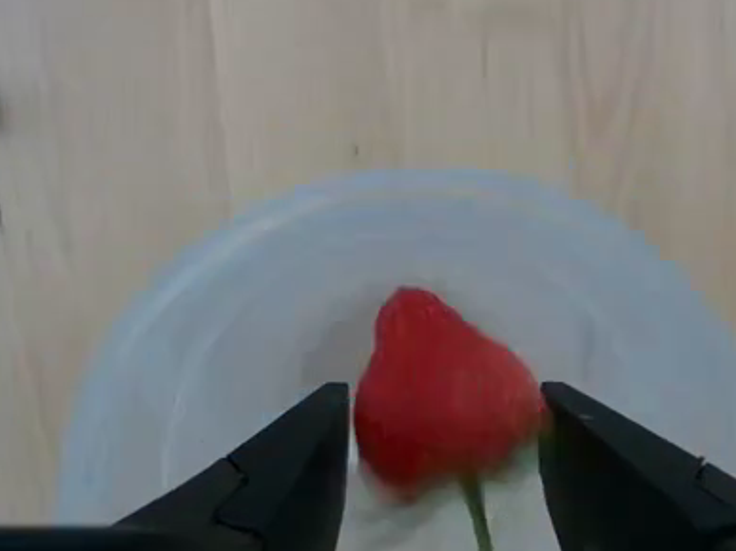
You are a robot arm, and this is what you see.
Give me the range from the camera to the tupperware seen at (253, 318). Measure in cm. No need to be exact.
Answer: It's roughly 18 cm from the lens.
How much greater is the camera distance to the spot at (577, 346) than to the spot at (419, 447)? Measure in cm. No need to be exact.
Answer: Just about 8 cm.
Find the depth of the spot at (691, 493). Measure in cm. No need to be exact.
Answer: About 6 cm.
